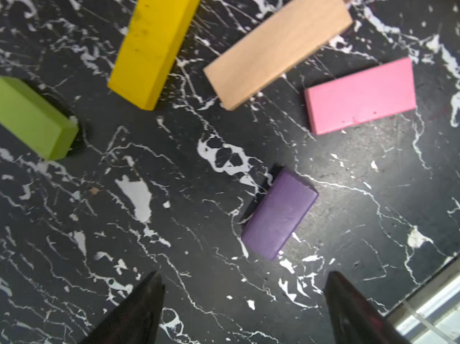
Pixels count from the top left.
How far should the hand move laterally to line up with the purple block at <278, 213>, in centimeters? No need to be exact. 2 right
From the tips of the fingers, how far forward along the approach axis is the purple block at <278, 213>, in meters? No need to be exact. 0.06
